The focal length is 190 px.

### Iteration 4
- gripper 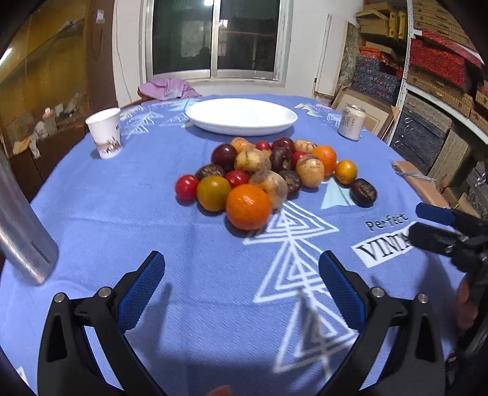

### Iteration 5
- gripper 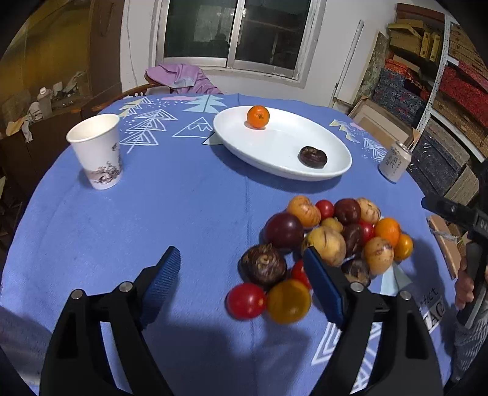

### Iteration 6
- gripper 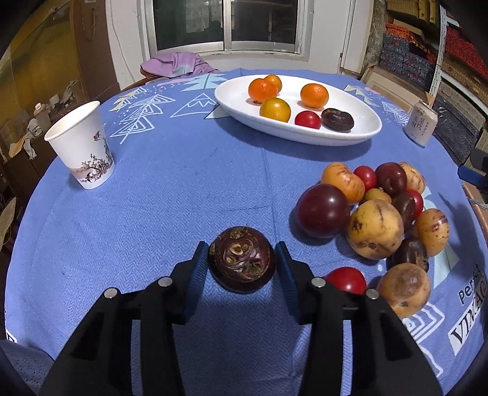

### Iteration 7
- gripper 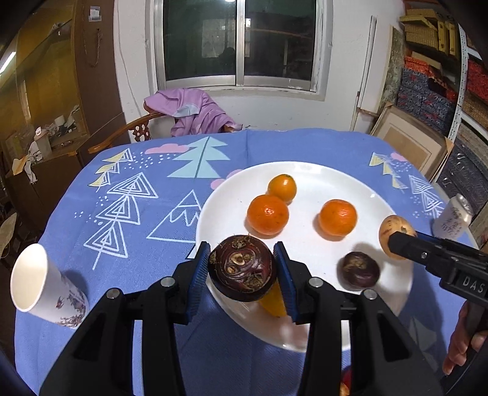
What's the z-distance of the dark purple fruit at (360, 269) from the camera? 14.9 centimeters
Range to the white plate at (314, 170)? 27.2 centimeters
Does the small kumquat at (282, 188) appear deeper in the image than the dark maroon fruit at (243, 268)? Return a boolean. True
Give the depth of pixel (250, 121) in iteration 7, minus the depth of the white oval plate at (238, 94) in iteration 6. 90.2 centimeters
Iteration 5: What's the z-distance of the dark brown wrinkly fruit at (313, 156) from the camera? 27.9 centimeters
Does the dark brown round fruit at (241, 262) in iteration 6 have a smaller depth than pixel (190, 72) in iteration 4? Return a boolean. True
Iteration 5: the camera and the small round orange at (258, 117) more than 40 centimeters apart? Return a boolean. False
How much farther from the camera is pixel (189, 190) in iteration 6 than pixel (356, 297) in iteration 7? 9.6 centimeters
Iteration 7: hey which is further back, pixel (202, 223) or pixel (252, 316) Pixel (202, 223)
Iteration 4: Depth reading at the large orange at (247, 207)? 16.8 centimeters
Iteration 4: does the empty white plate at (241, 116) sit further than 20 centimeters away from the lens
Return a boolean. True
